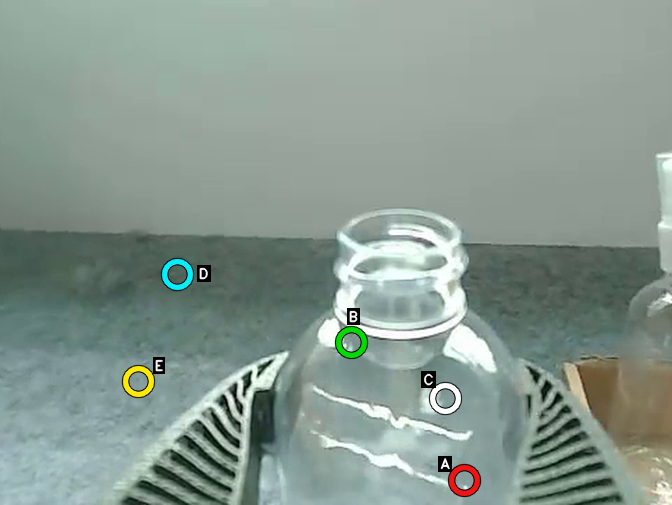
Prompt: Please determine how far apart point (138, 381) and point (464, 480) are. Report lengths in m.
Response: 0.284 m.

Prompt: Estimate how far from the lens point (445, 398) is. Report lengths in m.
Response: 0.108 m.

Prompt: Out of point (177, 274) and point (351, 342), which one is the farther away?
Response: Point (177, 274).

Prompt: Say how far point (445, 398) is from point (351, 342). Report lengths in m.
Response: 0.019 m.

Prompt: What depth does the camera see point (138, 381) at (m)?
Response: 0.357 m.

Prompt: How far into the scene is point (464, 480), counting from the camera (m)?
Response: 0.107 m.

